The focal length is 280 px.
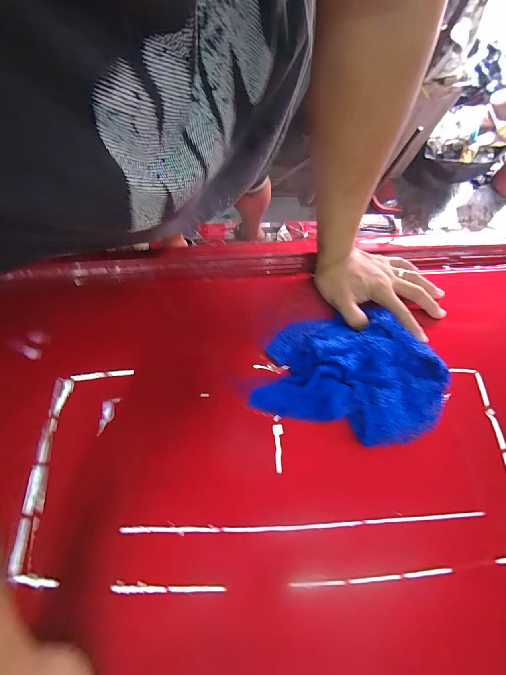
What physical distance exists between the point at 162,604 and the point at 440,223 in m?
3.087

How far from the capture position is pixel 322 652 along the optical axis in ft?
3.917

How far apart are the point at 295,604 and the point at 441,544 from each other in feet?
2.327

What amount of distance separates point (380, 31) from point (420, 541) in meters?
1.709

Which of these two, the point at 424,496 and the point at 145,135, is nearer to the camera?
the point at 145,135

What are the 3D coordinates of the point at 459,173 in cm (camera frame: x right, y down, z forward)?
(148.7, -118.1, 204.5)

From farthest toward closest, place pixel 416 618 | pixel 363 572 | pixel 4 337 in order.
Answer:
1. pixel 363 572
2. pixel 416 618
3. pixel 4 337

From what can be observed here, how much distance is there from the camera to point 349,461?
163.6 cm

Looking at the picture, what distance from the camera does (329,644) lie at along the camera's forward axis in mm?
1212

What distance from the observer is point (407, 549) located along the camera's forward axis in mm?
1296

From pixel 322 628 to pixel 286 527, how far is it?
1.298 ft

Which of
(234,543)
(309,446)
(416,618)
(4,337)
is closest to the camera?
(4,337)

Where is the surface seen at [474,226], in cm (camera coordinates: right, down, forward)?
(175.3, -88.2, 225.0)

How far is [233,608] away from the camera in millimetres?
1317

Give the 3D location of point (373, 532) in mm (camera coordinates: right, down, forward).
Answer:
(594, 961, 1398)

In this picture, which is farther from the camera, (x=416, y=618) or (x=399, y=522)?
(x=399, y=522)

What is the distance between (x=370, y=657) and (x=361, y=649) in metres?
0.037

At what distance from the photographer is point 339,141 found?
295 millimetres

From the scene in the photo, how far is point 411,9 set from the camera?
0.216 metres

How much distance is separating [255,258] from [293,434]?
149.1 centimetres

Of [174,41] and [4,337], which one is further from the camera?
[4,337]

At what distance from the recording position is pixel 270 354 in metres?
0.372

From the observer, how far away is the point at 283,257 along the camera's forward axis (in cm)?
45.6
